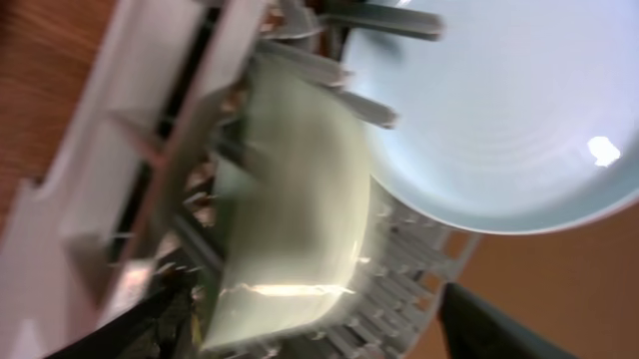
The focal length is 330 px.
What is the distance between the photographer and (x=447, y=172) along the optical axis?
207mm

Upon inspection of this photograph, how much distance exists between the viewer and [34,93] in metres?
0.14

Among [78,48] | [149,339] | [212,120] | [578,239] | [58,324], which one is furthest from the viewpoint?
[578,239]

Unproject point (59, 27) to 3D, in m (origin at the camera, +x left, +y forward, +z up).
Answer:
(0.109, 0.136, 0.064)

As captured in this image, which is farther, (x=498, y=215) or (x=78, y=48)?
(x=498, y=215)

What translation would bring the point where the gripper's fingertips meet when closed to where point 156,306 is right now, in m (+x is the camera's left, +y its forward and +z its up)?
(0.037, -0.020, 0.005)

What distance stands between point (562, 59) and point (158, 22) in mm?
224

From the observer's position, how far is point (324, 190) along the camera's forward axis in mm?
97

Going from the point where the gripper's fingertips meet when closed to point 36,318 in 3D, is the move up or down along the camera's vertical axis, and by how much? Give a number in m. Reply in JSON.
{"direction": "down", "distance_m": 0.023}

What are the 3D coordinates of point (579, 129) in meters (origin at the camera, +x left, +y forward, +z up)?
(-0.156, 0.190, 0.029)

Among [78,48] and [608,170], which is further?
[608,170]

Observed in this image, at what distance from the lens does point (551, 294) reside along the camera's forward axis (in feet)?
1.75

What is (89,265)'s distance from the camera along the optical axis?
4.84 inches

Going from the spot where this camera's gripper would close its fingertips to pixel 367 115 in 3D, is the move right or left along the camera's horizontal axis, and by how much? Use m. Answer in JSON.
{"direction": "right", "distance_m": 0.029}

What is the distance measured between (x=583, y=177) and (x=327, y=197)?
16.9 cm

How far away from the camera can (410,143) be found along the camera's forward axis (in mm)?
219

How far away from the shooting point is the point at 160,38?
0.12 m

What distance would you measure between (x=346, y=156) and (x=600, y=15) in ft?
0.65

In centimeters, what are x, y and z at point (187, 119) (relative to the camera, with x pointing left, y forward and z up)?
(3.5, 8.9, 1.6)

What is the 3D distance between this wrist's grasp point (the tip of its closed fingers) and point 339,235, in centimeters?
1.9

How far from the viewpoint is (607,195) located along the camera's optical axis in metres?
0.17

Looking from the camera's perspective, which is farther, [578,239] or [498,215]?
[578,239]

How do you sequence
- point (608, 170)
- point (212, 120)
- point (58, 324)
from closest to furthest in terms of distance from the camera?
1. point (212, 120)
2. point (58, 324)
3. point (608, 170)

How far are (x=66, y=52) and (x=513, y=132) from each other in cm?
24.6

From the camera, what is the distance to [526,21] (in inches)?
8.04

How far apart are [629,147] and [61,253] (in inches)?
11.06

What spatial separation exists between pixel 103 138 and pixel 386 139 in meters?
0.16
